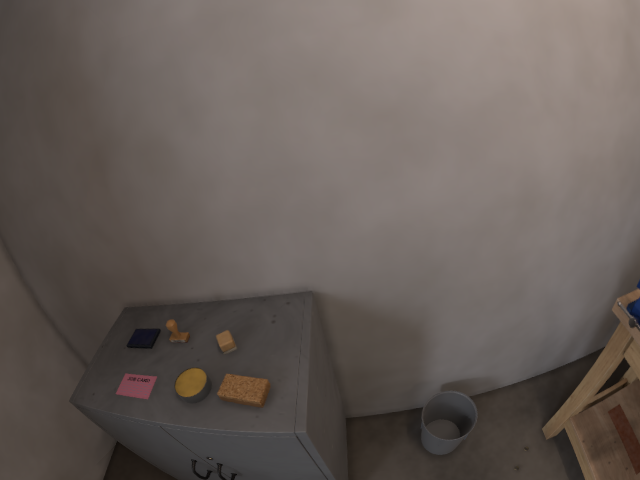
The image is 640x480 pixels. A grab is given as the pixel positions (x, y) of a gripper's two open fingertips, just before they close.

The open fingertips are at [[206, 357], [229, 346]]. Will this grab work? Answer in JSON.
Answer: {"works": false, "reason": "finger_hits_object"}

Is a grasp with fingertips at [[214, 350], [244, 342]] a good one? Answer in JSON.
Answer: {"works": true}

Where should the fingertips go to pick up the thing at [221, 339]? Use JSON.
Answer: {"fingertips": [[218, 349], [237, 340]]}

